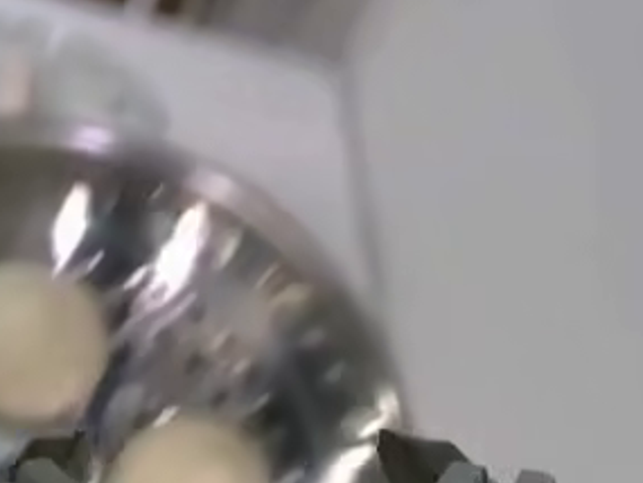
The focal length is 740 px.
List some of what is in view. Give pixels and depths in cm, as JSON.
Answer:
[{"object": "baozi", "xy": [23, 339], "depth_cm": 31.3}]

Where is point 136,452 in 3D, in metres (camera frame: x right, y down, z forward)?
(-0.083, 0.094, 0.318)

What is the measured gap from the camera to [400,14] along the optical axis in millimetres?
764

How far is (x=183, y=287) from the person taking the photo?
0.41 metres

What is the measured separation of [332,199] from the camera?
2.423 ft

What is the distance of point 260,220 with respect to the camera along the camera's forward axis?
37.8 cm

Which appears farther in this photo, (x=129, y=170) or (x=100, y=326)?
(x=129, y=170)

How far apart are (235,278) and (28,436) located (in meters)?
0.14

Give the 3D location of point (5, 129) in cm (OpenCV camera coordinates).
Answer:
(-15.5, -5.5, 34.7)

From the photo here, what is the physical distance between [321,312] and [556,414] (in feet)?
0.59

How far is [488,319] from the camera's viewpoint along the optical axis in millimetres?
532

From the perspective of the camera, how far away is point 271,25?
1.15 metres

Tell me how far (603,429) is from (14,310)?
31.4 centimetres

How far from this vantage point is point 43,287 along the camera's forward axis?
33.1 centimetres

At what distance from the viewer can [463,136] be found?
0.61m

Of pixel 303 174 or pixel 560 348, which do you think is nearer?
pixel 560 348

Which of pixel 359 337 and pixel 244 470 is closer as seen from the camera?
pixel 244 470

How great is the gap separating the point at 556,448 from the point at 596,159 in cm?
17.2
